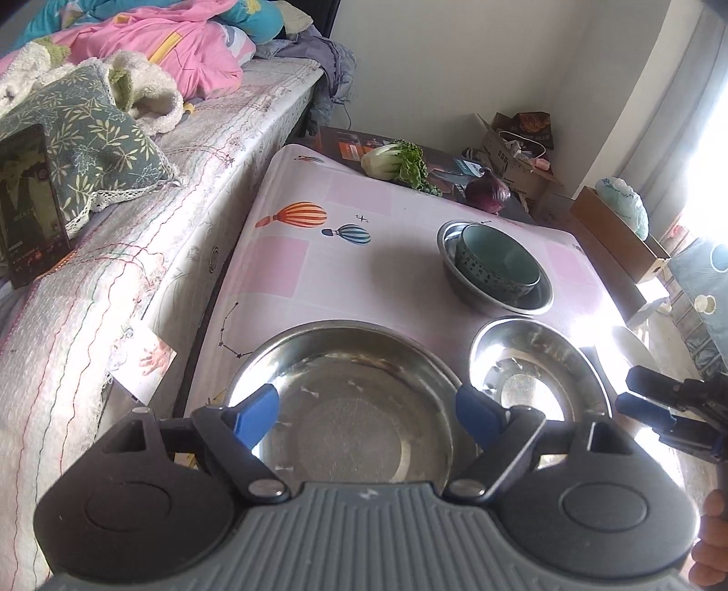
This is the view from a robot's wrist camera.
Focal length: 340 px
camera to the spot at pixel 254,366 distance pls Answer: 0.24m
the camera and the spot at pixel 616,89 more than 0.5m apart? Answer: yes
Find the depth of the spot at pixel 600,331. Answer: 0.41m
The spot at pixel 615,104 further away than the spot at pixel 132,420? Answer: yes
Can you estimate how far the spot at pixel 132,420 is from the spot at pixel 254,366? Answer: 0.17m
